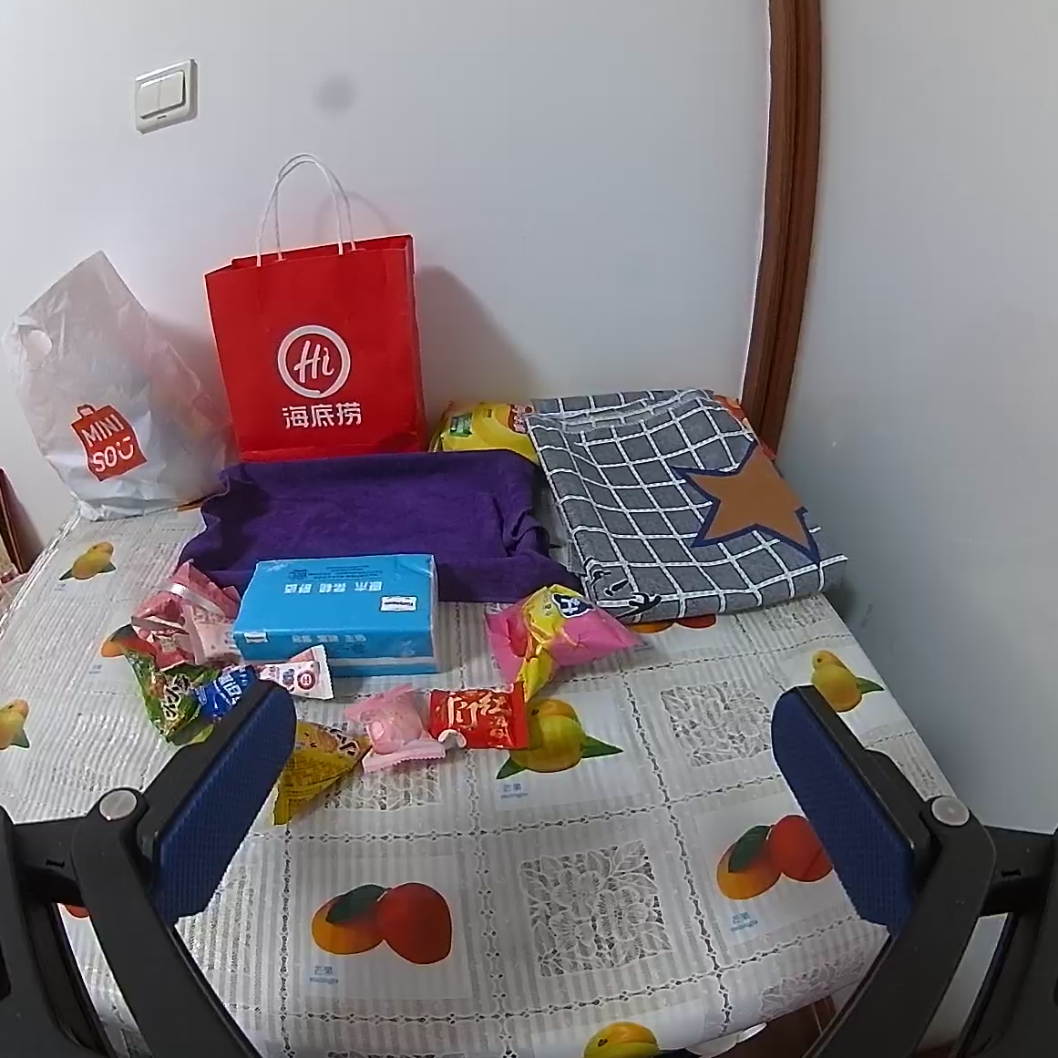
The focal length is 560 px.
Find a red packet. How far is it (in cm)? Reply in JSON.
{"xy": [489, 718], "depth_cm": 36.2}
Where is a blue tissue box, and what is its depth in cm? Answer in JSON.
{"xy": [368, 607], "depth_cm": 39.2}
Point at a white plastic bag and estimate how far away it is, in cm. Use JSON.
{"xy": [120, 417], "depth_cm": 49.7}
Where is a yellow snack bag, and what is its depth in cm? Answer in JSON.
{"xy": [485, 426], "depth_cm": 66.5}
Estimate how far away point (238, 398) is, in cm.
56.7
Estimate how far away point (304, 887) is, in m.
0.266
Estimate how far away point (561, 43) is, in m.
0.484
